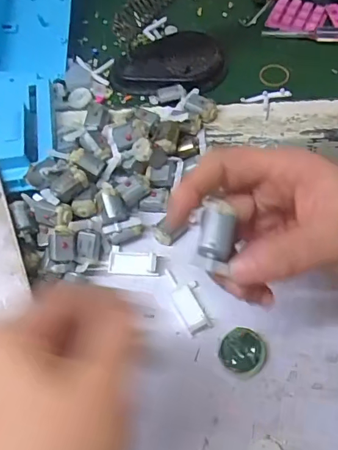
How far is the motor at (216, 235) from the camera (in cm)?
21.8
